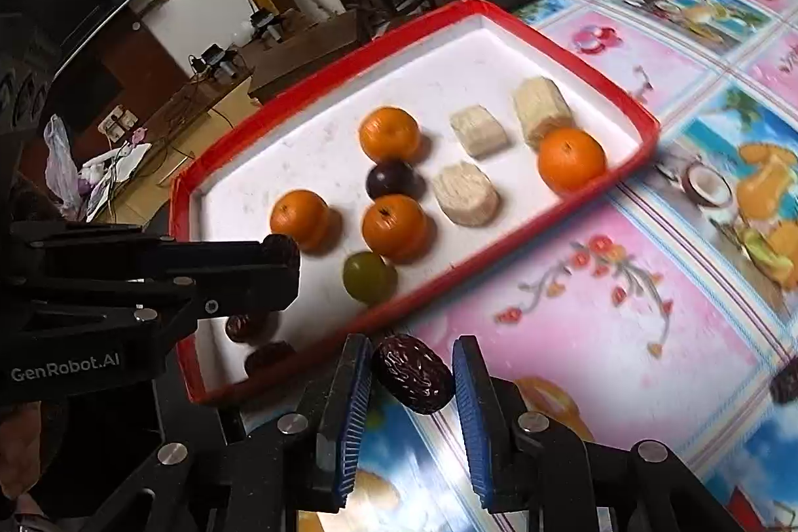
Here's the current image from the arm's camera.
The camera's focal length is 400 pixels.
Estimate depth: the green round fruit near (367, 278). The depth is 7.9 inches.
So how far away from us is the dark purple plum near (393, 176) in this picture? I'd say 8.7 inches.
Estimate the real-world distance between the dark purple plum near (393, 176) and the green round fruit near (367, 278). Looks like 2.3 inches.
